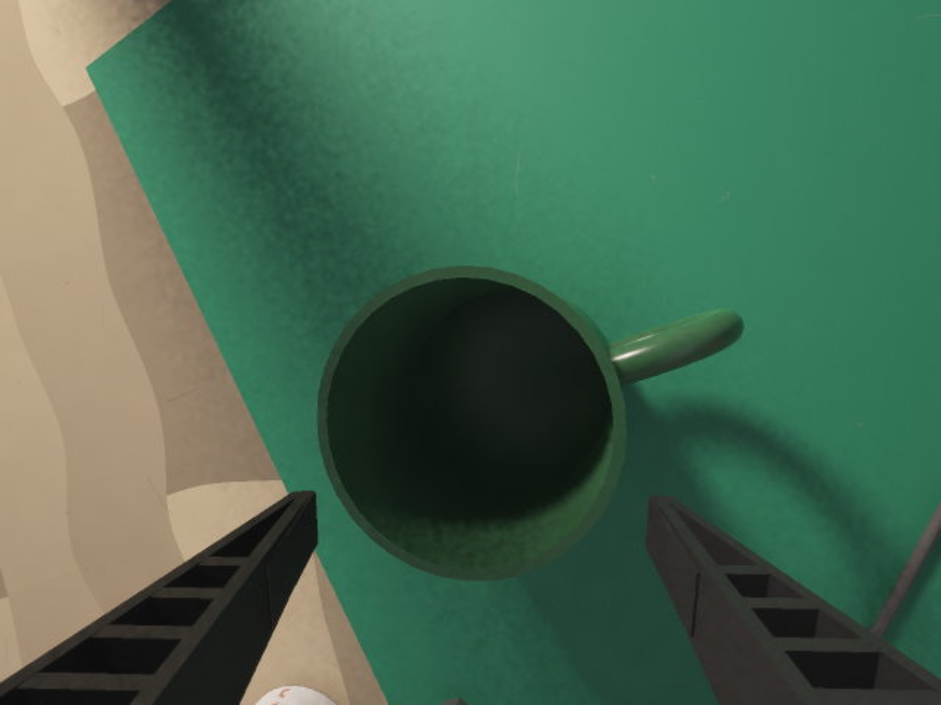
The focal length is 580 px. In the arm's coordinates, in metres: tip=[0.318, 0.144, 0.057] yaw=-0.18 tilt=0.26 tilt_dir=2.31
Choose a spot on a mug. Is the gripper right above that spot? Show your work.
Mug: at (485, 417)
Spot straight below the gripper: (536, 430)
Gap right in the image ≈ -0.019 m
Gap up in the image ≈ 0.004 m
Image right, in the arm's axes = (cos(yaw), sin(yaw)) = (cos(-0.18), sin(-0.18)) = (0.984, -0.179)
Image up, in the arm's axes = (-sin(yaw), cos(yaw)) = (0.179, 0.984)
Move = gap right × image right + gap up × image up = -0.019 × (0.984, -0.179) + 0.004 × (0.179, 0.984) = (-0.018, 0.007) m
Target = tip + move = (0.318, 0.144) + (-0.018, 0.007) = (0.300, 0.151) m
Length of the move = √((-0.018)² + 0.007²) = 0.019 m
Lined up (within 0.02 m)? 0.019 < 0.02, so yes
